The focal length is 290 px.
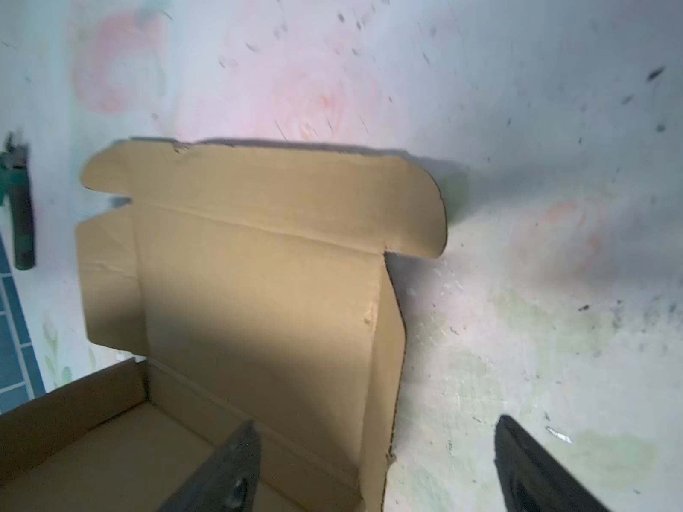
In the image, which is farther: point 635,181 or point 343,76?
point 343,76

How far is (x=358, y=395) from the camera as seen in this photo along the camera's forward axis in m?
0.194

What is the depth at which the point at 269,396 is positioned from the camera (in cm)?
24.3

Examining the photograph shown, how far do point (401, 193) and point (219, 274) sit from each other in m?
0.172

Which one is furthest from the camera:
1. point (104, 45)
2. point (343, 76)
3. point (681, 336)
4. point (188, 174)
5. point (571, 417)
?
point (104, 45)

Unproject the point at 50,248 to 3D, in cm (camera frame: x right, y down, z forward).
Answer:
(-40.0, -0.9, 45.2)

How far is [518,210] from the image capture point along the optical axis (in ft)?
0.428

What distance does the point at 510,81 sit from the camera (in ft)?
0.416

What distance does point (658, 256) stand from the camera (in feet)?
0.342

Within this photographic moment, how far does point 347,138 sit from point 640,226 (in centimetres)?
14.8

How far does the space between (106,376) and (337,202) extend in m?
0.304

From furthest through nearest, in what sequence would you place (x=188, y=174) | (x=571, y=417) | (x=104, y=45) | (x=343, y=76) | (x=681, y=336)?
(x=104, y=45) > (x=188, y=174) > (x=343, y=76) > (x=571, y=417) > (x=681, y=336)

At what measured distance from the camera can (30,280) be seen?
1.686 feet

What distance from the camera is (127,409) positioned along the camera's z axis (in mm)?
328

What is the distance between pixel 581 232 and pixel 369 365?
135 mm

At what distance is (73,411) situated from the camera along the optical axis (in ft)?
0.961

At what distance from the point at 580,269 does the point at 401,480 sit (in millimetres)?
164

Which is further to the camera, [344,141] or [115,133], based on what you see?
[115,133]

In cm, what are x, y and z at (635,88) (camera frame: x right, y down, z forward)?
(11.6, -6.2, 10.4)

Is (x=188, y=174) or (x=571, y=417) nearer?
(x=571, y=417)

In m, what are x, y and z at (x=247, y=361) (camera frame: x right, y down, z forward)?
(-0.078, 0.085, 0.252)

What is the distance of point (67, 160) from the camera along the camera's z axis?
14.94 inches

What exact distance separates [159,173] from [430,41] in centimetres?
25.0
